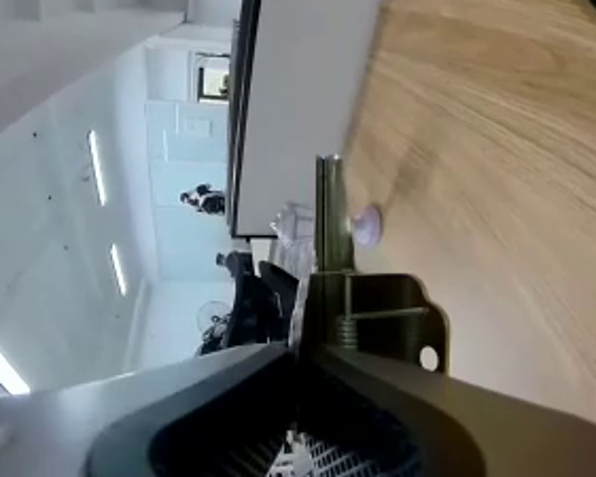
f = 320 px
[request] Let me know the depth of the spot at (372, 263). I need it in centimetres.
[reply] 60 cm
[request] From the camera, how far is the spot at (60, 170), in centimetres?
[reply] 437 cm
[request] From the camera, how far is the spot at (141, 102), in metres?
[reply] 4.71 m
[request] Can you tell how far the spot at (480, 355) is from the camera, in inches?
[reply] 13 in
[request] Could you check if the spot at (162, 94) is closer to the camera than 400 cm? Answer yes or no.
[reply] no
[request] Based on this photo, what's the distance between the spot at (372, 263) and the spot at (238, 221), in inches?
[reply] 16 in
